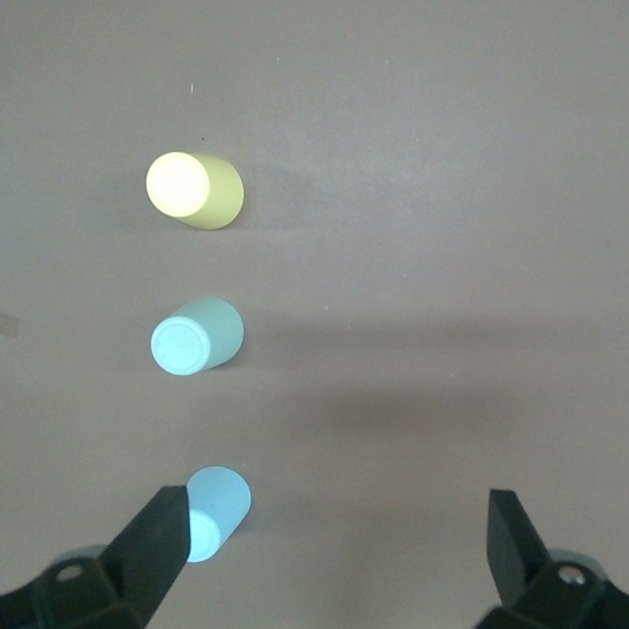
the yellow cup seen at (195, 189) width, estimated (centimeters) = 6
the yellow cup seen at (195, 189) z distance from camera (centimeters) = 45
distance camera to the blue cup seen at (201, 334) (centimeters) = 47
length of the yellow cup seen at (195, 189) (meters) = 0.10
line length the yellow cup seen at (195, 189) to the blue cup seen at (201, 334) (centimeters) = 13
